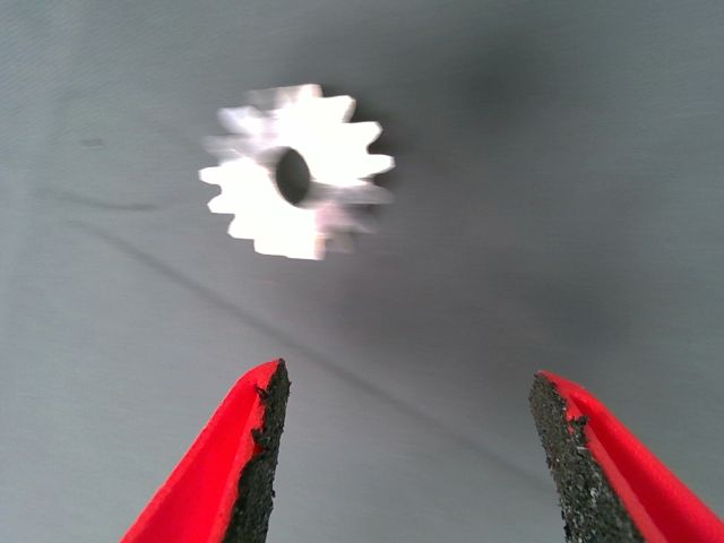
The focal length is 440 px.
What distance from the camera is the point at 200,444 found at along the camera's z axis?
0.07 metres

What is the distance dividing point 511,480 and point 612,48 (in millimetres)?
143

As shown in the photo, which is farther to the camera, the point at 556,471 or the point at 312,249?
the point at 312,249

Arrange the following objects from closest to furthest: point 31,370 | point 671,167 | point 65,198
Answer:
1. point 671,167
2. point 65,198
3. point 31,370

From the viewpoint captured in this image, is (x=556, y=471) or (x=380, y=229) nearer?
(x=556, y=471)

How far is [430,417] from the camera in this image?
15.7cm

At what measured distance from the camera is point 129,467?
0.18 meters

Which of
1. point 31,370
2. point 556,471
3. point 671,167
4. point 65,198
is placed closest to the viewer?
point 556,471

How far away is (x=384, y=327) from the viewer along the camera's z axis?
0.15 m

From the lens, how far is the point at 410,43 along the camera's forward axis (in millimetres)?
114

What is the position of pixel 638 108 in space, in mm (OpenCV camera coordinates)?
(70, -44, 113)

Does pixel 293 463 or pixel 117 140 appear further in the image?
pixel 293 463

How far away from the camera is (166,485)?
0.206 ft

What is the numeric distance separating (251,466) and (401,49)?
0.10m

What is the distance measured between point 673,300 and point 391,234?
0.09m

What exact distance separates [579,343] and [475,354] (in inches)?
1.29

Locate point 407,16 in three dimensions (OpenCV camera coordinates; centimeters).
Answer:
(1.0, -6.7, 11.2)

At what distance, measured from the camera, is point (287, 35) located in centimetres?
11.6

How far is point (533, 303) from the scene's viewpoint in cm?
13.7

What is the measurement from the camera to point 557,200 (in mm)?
125

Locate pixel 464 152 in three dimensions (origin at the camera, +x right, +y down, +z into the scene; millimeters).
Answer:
(26, -35, 123)

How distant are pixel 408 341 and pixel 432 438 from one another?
0.04 meters

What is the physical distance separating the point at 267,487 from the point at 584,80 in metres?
0.12
